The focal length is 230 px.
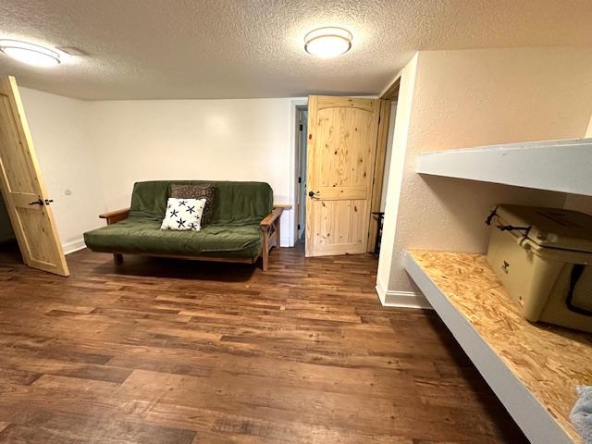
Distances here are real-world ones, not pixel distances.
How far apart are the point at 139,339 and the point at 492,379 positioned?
6.54 ft

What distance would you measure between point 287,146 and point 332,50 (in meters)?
1.68

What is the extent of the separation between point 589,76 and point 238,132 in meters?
3.20

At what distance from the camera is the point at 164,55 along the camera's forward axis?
175cm

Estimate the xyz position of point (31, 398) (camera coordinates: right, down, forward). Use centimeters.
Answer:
(-138, 92, 120)

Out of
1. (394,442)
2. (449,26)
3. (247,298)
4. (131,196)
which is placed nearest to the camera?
(394,442)

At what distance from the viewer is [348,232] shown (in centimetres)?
303

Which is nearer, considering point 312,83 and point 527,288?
point 527,288

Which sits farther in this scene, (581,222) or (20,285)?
(20,285)

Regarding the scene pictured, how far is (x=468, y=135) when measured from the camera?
1669mm

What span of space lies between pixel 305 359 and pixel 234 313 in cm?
73

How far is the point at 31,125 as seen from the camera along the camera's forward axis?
268 centimetres

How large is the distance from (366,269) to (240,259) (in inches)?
57.0

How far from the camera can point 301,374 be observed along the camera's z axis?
136 centimetres

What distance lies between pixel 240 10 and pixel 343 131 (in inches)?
67.9

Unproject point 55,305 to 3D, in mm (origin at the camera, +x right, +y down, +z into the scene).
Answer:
(-2031, 705, 1938)

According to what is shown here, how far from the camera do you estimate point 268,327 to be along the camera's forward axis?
5.68 feet

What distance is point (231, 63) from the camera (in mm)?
1875

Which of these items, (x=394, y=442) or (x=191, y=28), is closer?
(x=394, y=442)

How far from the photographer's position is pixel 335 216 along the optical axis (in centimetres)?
293

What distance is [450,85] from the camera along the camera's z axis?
1.61m

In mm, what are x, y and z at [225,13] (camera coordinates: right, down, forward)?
(-378, -1113, 1228)

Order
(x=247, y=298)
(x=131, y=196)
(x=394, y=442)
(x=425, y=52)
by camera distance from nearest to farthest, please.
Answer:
1. (x=394, y=442)
2. (x=425, y=52)
3. (x=247, y=298)
4. (x=131, y=196)
